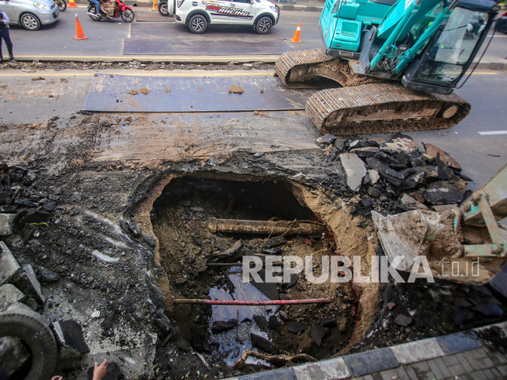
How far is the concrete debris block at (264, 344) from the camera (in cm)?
398.4
